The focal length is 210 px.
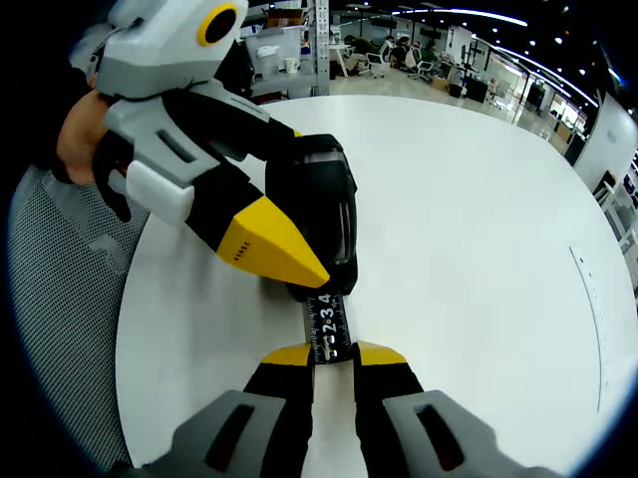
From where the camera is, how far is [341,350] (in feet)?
0.36

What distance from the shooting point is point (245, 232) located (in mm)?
74

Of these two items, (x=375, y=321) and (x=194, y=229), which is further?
(x=375, y=321)

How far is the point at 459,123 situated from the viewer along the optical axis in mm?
321

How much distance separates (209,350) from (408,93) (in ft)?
12.08

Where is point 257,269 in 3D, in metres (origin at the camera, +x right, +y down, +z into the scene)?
(-0.030, 0.011, 0.087)

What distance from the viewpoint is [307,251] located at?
0.09 m

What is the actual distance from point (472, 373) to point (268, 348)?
14.5cm

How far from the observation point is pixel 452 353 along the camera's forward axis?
11.4 centimetres

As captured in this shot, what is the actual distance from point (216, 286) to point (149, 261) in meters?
0.10

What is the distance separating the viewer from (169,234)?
0.18 m

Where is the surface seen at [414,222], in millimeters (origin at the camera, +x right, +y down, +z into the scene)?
(78, -20, 177)

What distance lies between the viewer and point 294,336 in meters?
0.13

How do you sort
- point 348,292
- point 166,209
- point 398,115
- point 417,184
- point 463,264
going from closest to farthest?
point 166,209 < point 348,292 < point 463,264 < point 417,184 < point 398,115

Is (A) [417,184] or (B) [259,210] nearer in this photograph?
(B) [259,210]

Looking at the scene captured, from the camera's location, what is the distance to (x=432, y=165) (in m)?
0.23

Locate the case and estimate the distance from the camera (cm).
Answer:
(324,214), 9.6 cm

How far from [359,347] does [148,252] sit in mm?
226
